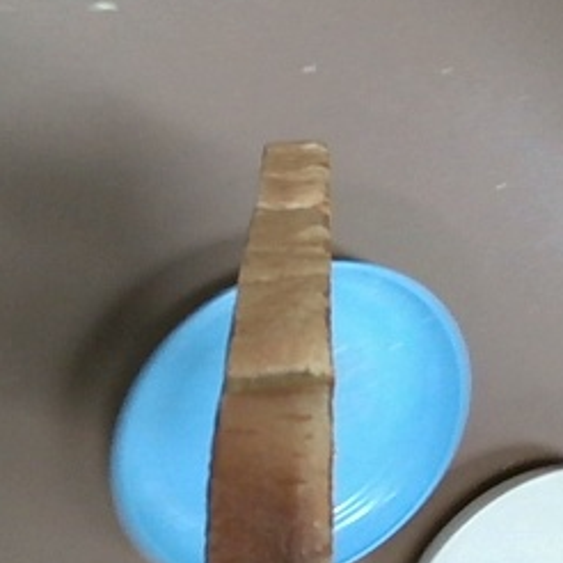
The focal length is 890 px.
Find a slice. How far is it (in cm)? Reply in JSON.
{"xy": [280, 401], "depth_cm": 13.2}
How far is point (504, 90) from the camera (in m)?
0.467
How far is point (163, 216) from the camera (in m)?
0.416
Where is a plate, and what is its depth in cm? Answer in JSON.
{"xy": [392, 392], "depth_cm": 50.3}
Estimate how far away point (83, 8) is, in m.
0.364
